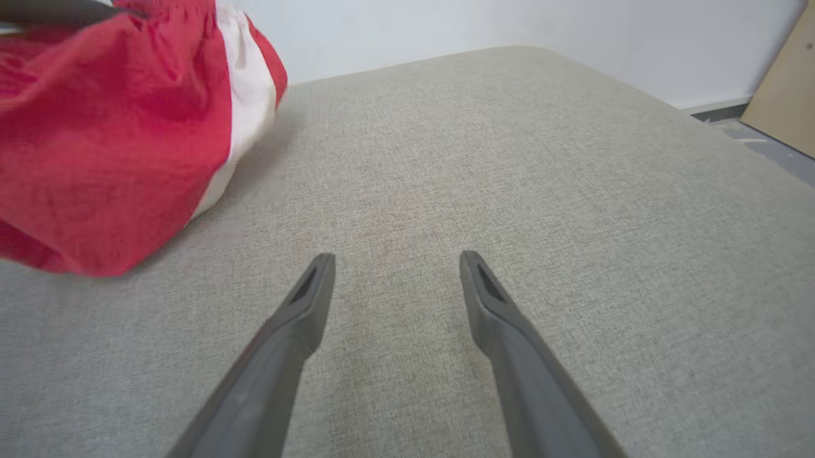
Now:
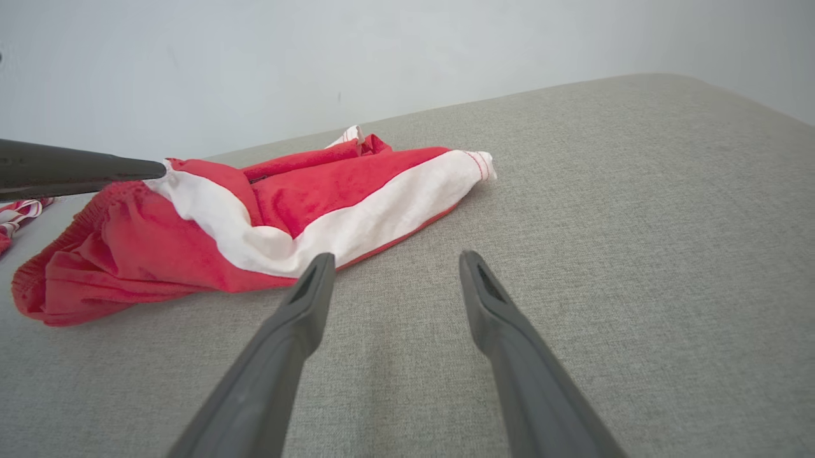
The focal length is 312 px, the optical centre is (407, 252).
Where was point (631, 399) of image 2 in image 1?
[433, 319]
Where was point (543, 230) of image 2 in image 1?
[381, 184]
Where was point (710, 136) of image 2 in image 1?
[540, 96]
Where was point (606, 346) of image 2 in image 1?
[419, 278]
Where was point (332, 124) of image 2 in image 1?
hidden
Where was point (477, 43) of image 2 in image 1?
[357, 14]
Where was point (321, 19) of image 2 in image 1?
out of view
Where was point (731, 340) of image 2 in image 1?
[522, 260]
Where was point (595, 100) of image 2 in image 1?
[454, 68]
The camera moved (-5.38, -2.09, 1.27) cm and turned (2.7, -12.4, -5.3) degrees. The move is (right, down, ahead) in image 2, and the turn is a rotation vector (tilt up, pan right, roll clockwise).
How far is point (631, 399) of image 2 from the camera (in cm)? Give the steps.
Same point in image 1: (433, 319)
Lens distortion: small
Without the rotation = (433, 319) rotated by (-2.7, 12.4, 5.3) degrees = (497, 343)
Shift in x = 497 - 631 = -134 px
Pixels from centre = 497 - 407 = 90 px
Depth = (focal length * move right - pixels from centre * move ahead) / shift = (312 * (-5.38) - 90 * 1.27) / (-134) = (-1678.56 - 114.3) / (-134) = -1792.86 / (-134) = 13.4 cm
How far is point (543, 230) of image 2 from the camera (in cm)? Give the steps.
Same point in image 1: (381, 184)
Lens distortion: small
Without the rotation = (381, 184) rotated by (-2.7, 12.4, 5.3) degrees = (454, 200)
Shift in x = 454 - 543 = -89 px
Pixels from centre = 454 - 407 = 47 px
Depth = (focal length * move right - pixels from centre * move ahead) / shift = (312 * (-5.38) - 47 * 1.27) / (-89) = (-1678.56 - 59.69) / (-89) = -1738.25 / (-89) = 19.5 cm
